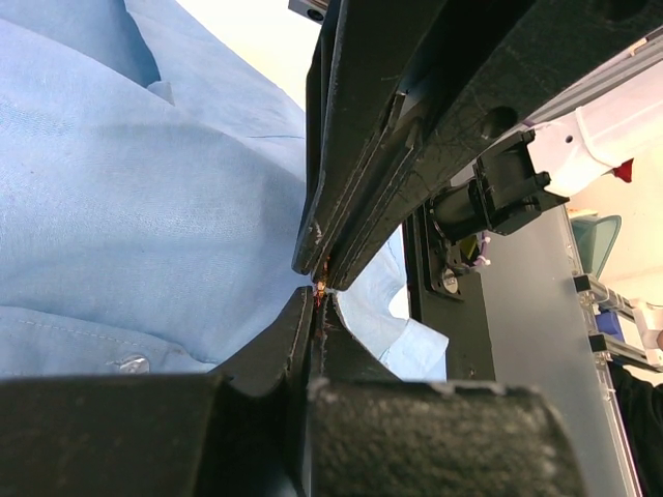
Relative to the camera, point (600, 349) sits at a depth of 74 centimeters.
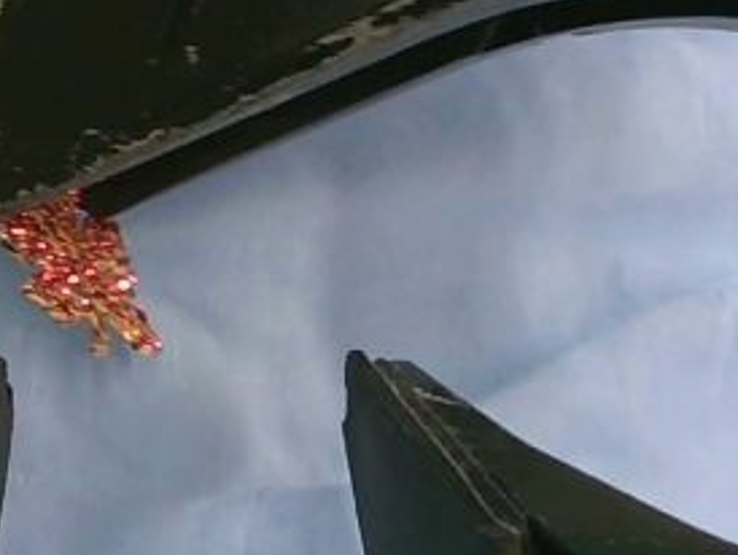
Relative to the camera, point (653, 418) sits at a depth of 30 centimeters.
